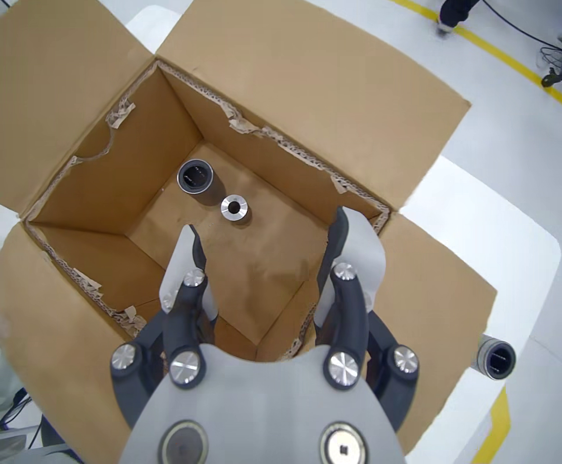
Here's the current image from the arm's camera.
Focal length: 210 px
In terms of distance from the camera, does the spot at <76, 151> exceed the spot at <88, 359>?
Yes
closest to cam between the spot at <344, 340> and the spot at <81, 320>?
That would be the spot at <344, 340>.
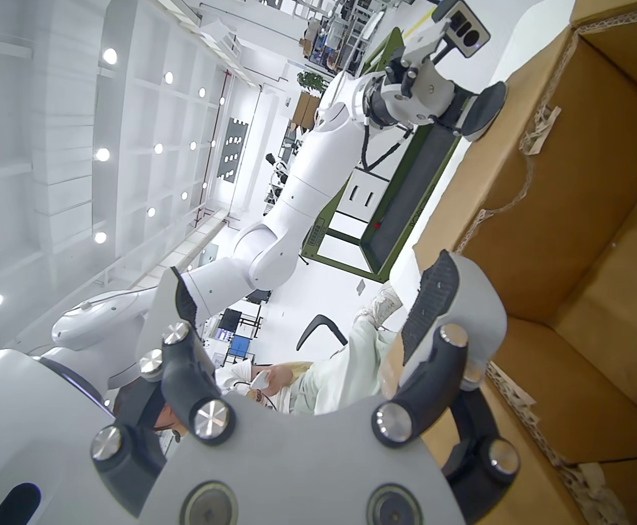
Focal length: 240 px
In terms of distance from the camera, does the spot at <226, 426> exceed the spot at <450, 440>?
No
closest to cam between the spot at <49, 190> and the spot at <355, 144>?
That would be the spot at <355, 144>.
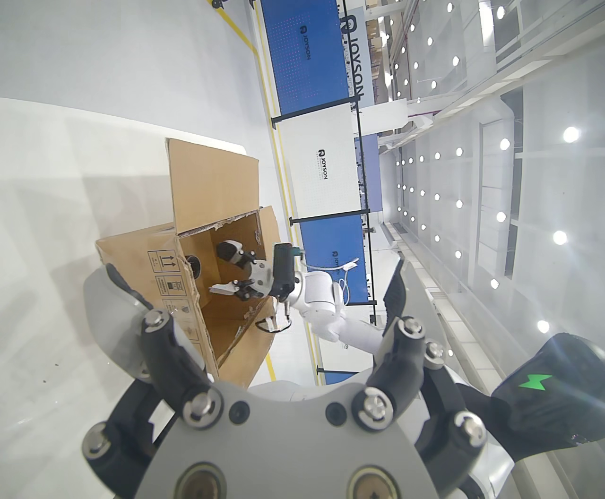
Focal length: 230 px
In terms of distance from the camera, does the spot at <56, 268> exceed the spot at <160, 90>?
No
closest to cam between the spot at <198, 107> and the spot at <385, 118>?
That would be the spot at <198, 107>.
